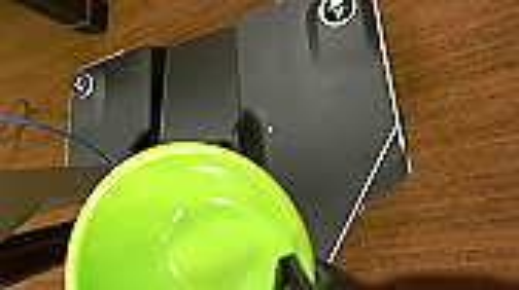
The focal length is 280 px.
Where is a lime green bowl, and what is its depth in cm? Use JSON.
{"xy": [186, 223], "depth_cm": 16.7}
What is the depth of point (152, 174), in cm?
15.1
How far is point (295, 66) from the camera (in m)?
0.445
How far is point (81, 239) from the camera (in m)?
0.141
